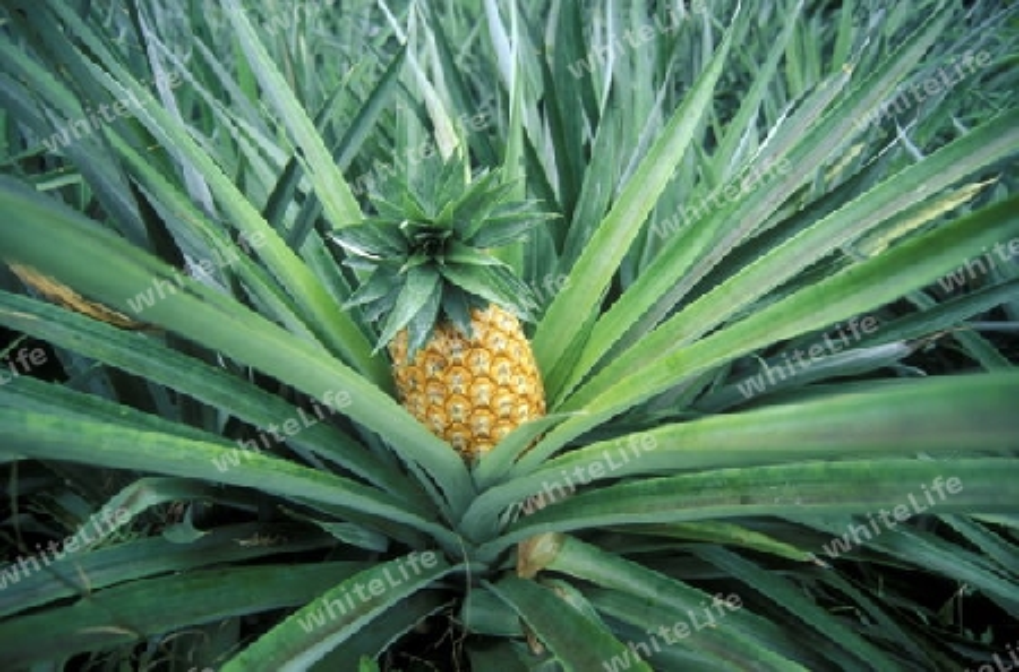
> Work out how far the pineapple crown is from the camera's viewpoint. I need it in inches.
Roughly 37.4 in from the viewpoint.
> I want to know how far the pineapple is from the camera. I need it in inches.
I'd say 37.9 in.
> Pick the farther one: the point at (39,322) or the point at (805,376).
The point at (805,376) is more distant.
> Which is closer to where the photo was taken from, the point at (173,453) or the point at (900,408)?
Closer: the point at (900,408)
